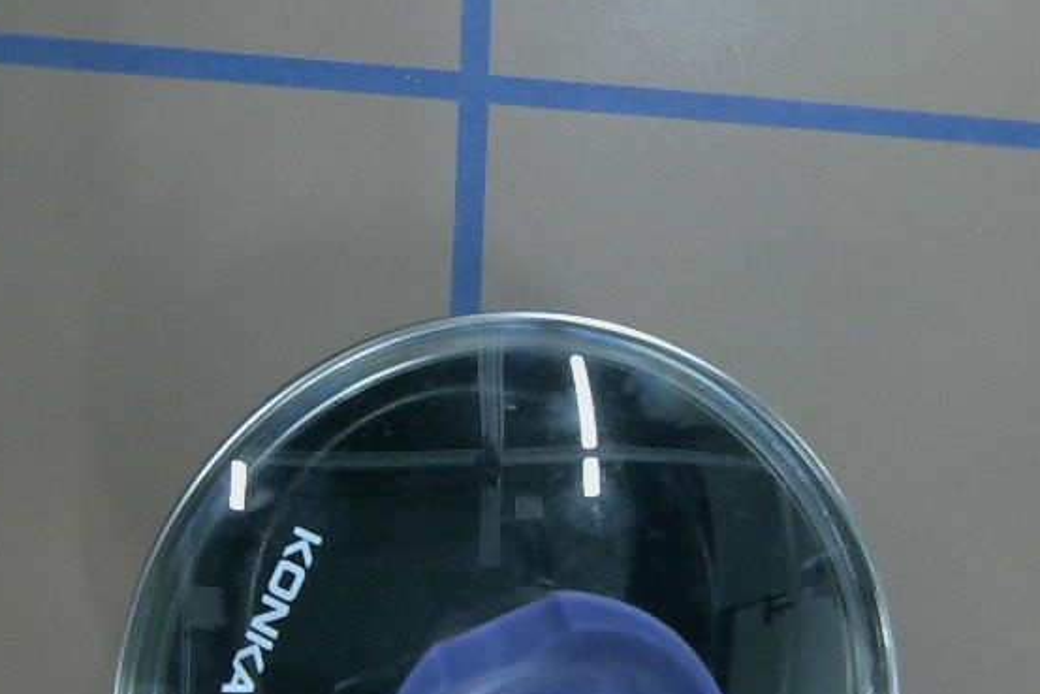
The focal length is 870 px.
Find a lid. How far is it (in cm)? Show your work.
Pixel: (337, 516)
Edge pixels: (145, 570), (871, 570)
Apparent size = 871 − 145 = 726 px
Real size ≈ 16.8 cm
Distance = focal length × real size / apparent size = 870 × 16.8 / 726 = 20.1 cm
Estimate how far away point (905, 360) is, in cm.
30.7
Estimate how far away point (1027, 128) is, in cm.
31.9
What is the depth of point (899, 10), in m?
0.316
